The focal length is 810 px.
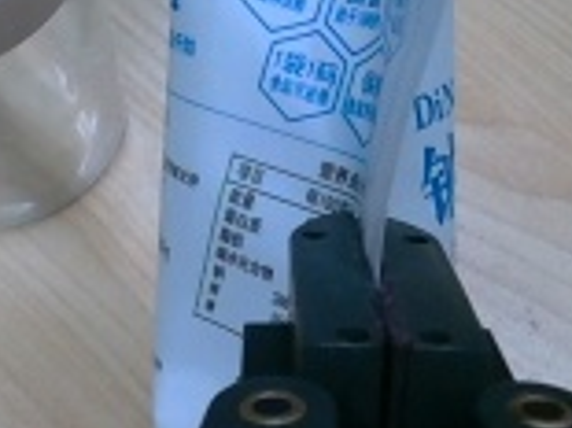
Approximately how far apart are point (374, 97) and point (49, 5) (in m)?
0.08

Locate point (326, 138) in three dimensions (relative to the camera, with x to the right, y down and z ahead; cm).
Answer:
(0.7, -1.2, 13.0)

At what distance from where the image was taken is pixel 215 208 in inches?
5.67

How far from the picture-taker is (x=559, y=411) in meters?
0.07

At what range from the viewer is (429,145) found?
125 millimetres

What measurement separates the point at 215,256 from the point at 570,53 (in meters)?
0.18

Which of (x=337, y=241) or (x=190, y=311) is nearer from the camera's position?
(x=337, y=241)

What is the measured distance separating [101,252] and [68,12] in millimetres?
77

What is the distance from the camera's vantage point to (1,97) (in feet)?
0.60

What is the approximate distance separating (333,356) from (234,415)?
13mm

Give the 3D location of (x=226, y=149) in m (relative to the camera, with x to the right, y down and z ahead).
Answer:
(-0.010, -0.011, 0.138)

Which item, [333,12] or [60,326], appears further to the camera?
[60,326]

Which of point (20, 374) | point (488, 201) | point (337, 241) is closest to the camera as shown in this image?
point (337, 241)

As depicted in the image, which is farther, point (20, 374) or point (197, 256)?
point (20, 374)

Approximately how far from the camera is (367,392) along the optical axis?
0.08 metres

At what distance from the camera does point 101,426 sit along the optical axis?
212 millimetres

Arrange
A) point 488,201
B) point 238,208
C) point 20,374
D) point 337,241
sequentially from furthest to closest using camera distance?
1. point 488,201
2. point 20,374
3. point 238,208
4. point 337,241

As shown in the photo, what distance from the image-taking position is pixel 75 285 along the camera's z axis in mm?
228

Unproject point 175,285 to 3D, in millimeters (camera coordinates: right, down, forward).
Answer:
(-21, 14, 154)

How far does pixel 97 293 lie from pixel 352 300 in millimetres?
151

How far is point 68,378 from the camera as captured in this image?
21.7 cm

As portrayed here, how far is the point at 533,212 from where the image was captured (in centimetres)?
24.7
